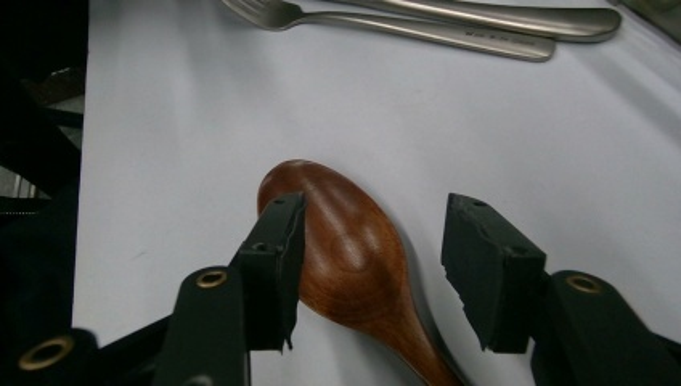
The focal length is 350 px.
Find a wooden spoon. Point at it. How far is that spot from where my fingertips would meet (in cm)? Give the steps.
Where the fingertips would meet: pixel (367, 213), depth ~ 11.2 cm
Wooden spoon: pixel (355, 291), depth ~ 10.7 cm
Forward = object depth - fingertip depth = 10.7 - 11.2 = -0.5 cm
Right of the fingertips ~ -0.4 cm
Down from the fingertips ~ 2.4 cm
Straight-line distance = sqrt(forward**2 + right**2 + down**2) = sqrt((-0.5)**2 + (-0.4)**2 + 2.4**2) = 2.5 cm
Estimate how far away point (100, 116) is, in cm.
20.0
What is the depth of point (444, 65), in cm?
16.1
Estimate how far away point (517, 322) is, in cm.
6.8
